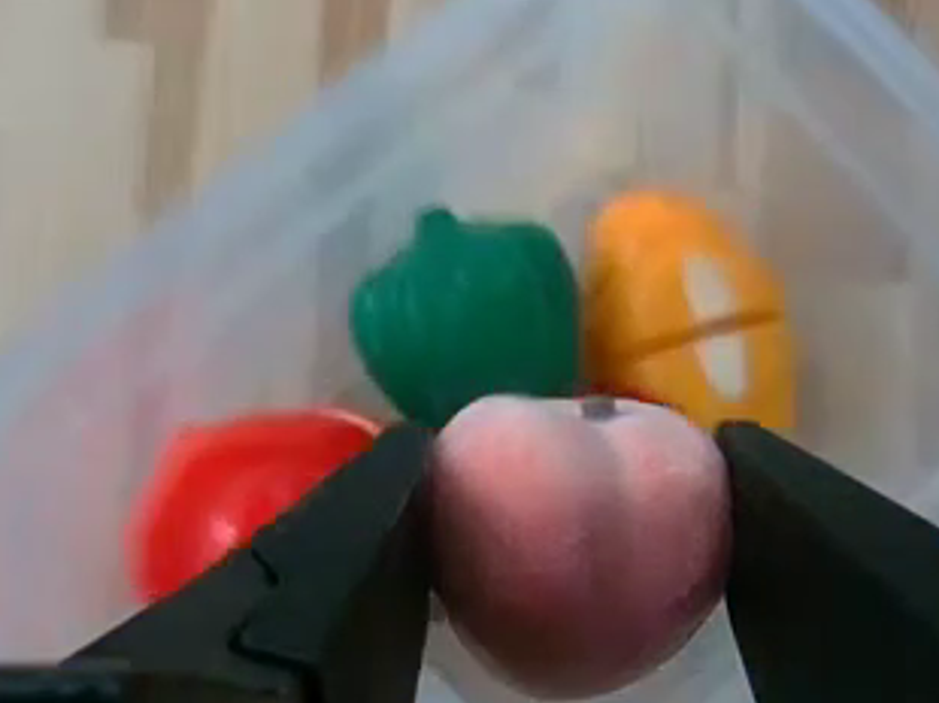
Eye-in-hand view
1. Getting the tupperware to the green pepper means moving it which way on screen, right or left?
left
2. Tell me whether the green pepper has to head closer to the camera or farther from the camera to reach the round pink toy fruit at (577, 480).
closer
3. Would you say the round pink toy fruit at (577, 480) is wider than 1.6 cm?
yep
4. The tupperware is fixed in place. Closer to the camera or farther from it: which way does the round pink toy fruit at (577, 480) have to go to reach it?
farther
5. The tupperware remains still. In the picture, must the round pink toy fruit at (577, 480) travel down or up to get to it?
up
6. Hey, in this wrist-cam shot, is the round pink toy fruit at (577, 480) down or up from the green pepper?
down
